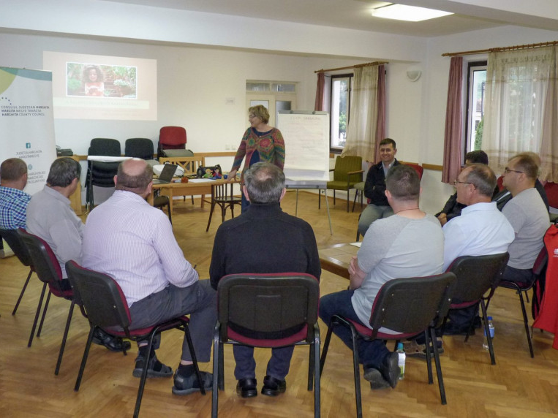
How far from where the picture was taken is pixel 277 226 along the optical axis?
2365mm

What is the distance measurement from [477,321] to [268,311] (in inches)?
82.5

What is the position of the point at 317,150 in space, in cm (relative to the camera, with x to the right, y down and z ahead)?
(49, -74, 690)

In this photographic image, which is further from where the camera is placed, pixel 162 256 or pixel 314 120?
pixel 314 120

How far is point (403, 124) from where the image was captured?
8.32 m

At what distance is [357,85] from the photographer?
895 cm

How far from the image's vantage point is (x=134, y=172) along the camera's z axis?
8.45 feet

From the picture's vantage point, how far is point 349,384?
293cm

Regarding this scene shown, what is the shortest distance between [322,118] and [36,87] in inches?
134

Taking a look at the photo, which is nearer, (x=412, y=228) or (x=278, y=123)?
(x=412, y=228)

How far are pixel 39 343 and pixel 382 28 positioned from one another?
5629 millimetres

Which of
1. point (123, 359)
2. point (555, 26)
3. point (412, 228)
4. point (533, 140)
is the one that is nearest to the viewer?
point (412, 228)

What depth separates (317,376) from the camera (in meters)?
2.34

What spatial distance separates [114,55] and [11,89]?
3522mm

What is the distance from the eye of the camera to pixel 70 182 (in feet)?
10.6

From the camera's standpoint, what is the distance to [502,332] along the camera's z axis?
12.1 ft

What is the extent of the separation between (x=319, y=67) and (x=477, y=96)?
3395 mm

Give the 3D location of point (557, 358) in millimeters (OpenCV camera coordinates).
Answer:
(1696, 911, 3308)

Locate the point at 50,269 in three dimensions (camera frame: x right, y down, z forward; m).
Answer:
(-1.23, 0.33, 2.93)

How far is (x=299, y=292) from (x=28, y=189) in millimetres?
3830

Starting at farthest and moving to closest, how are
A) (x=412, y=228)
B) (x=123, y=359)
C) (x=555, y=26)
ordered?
(x=555, y=26)
(x=123, y=359)
(x=412, y=228)

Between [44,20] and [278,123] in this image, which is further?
[278,123]

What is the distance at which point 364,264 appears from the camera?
2522 millimetres
